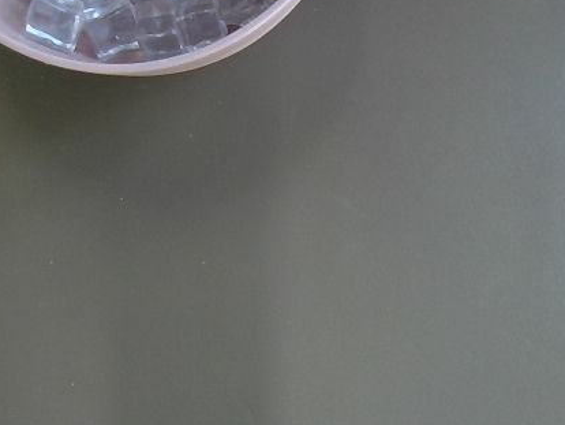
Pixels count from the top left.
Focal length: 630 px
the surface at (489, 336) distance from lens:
32.9 centimeters
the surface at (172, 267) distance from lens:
34.7 centimeters
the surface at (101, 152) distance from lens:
35.2 centimeters
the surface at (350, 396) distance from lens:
33.7 centimeters
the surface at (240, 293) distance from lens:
34.3 centimeters
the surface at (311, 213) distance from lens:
33.9 centimeters
